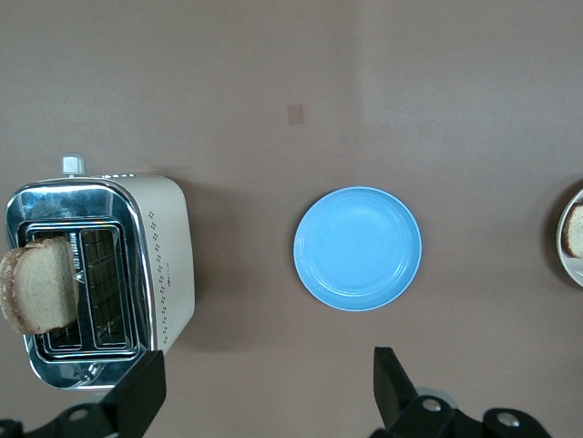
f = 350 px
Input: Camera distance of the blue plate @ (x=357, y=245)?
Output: Somewhere near 56.2 cm.
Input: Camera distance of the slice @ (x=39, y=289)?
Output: Somewhere near 36.9 cm.
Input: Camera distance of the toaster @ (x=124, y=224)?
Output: Somewhere near 38.0 cm.
